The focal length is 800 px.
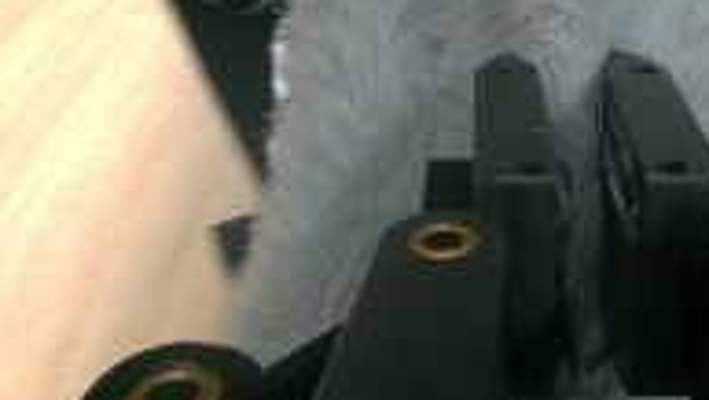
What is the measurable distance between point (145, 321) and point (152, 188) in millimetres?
31

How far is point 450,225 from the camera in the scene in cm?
7.9

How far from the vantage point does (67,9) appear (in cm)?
21.4

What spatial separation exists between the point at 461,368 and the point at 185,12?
162 mm

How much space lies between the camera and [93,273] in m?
0.198

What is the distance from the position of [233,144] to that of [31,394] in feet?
0.226

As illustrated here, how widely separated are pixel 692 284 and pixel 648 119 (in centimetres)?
2.2

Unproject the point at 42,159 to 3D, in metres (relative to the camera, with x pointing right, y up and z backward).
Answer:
(-0.072, 0.010, -0.205)

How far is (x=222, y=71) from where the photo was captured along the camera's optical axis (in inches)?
7.82

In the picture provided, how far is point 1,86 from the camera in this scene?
0.685 feet

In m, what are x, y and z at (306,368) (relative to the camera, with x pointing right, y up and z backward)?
(-0.004, -0.014, -0.072)

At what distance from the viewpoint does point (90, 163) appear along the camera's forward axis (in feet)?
0.671

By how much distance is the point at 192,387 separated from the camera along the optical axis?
0.067 m

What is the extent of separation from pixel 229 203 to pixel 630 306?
0.438ft

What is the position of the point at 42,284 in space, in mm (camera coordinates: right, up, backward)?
(-68, -18, -198)

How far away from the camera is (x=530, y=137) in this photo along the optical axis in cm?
8.9

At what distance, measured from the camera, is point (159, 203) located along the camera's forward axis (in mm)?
202
